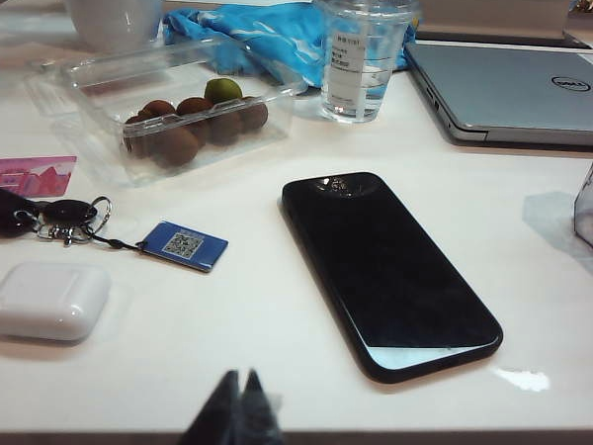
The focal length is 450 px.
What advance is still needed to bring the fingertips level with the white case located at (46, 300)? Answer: 10.9cm
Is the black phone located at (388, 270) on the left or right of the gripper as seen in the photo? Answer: right
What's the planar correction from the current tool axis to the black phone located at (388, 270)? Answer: 7.0cm to the right and 8.4cm down
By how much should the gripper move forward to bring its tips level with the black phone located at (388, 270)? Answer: 15.5cm
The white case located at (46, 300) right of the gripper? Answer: no
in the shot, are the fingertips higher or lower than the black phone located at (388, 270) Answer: lower
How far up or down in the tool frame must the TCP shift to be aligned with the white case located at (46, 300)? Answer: 6.9cm down
